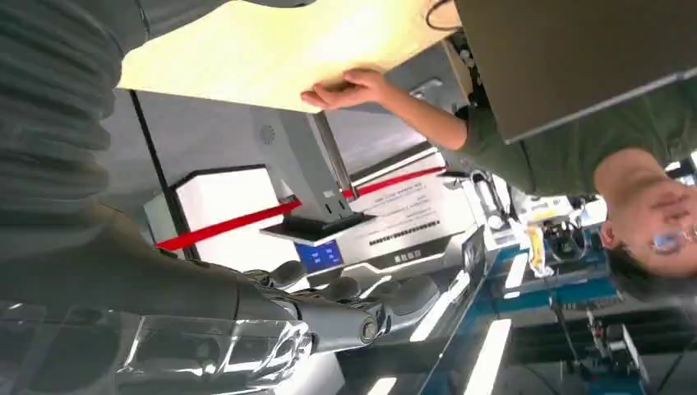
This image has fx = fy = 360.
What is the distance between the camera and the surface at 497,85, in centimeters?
34.0 centimetres.
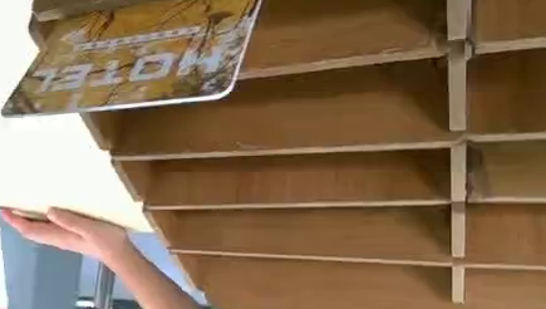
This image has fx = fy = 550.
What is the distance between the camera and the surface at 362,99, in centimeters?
15.7 centimetres.
